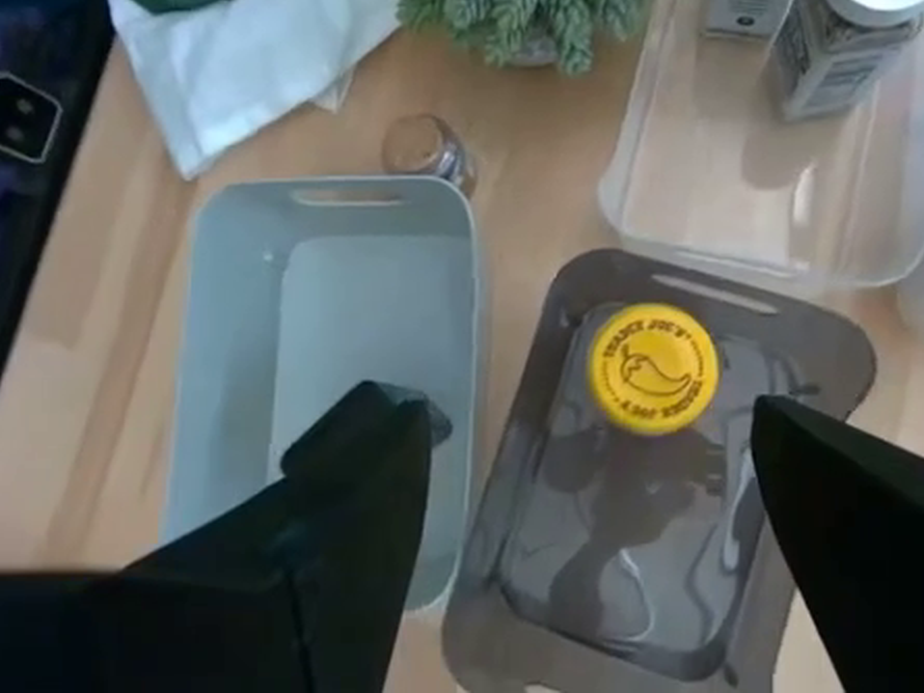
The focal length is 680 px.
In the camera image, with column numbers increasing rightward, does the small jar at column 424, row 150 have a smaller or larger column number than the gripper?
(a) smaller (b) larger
a
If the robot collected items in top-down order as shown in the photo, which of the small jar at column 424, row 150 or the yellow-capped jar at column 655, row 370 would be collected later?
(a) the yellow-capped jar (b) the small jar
a
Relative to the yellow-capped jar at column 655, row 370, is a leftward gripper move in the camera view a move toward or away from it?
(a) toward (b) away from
b
